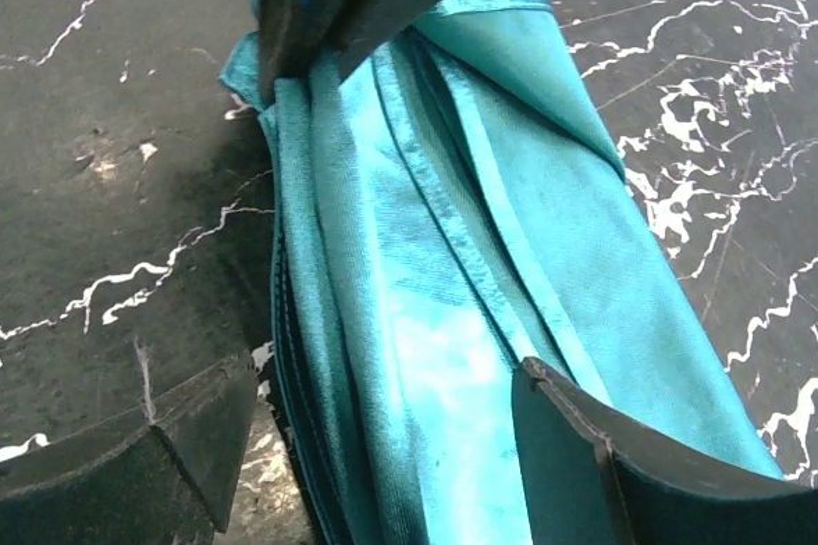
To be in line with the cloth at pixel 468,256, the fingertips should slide 2.8 centimeters to the right.
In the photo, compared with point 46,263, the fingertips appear lower.
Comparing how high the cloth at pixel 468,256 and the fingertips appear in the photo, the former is higher.
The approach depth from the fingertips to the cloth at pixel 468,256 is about 5.6 centimeters.
